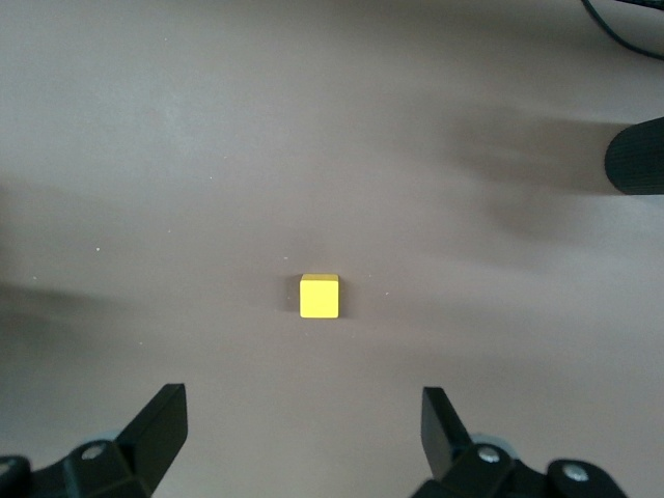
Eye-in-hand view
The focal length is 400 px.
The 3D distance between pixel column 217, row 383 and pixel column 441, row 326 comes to 33.8 cm.
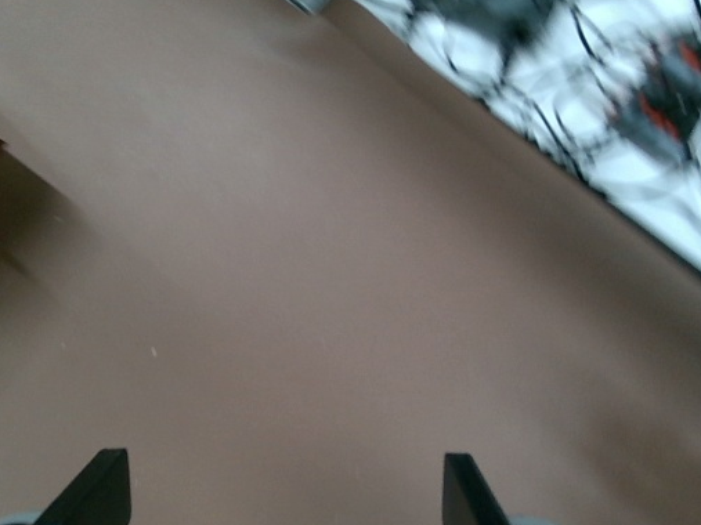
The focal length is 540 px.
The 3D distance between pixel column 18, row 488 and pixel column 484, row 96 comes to 69.5 cm.
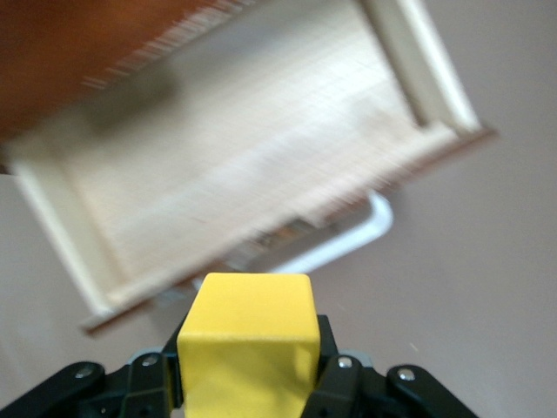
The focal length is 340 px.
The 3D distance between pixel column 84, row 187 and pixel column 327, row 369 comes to 28.2 cm.
